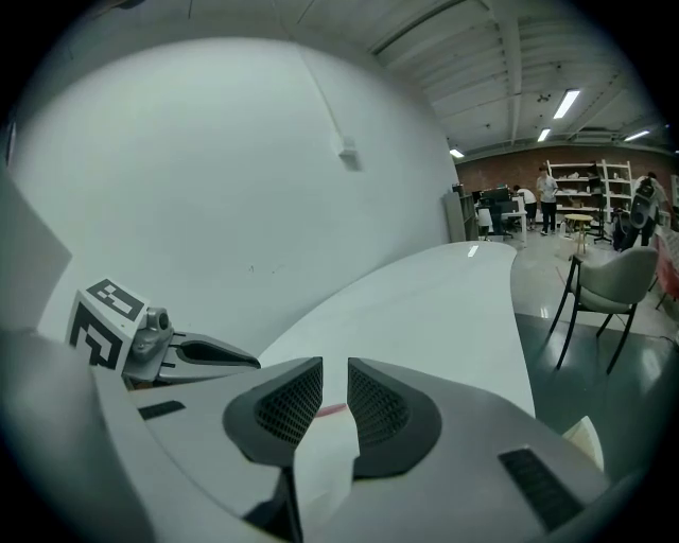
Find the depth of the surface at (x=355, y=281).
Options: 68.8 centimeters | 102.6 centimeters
68.8 centimeters
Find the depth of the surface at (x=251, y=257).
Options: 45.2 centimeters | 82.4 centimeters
45.2 centimeters
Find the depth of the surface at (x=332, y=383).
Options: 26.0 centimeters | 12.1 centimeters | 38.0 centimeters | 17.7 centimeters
26.0 centimeters
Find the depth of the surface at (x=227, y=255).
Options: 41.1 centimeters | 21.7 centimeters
41.1 centimeters
